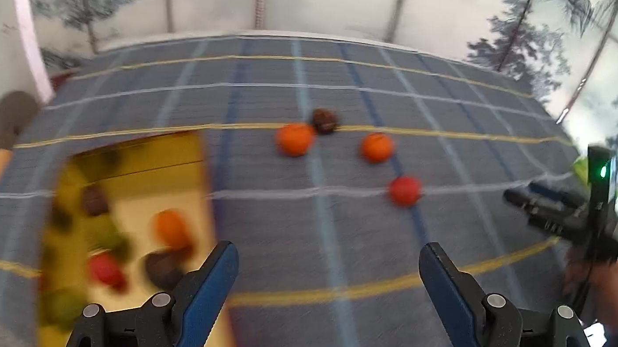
Planning a pinch grasp on the red fruit at (x=405, y=189): how wide is it? 3.6 cm
What's the camera depth reading for the dark brown fruit at (x=325, y=120)? 33.9 cm
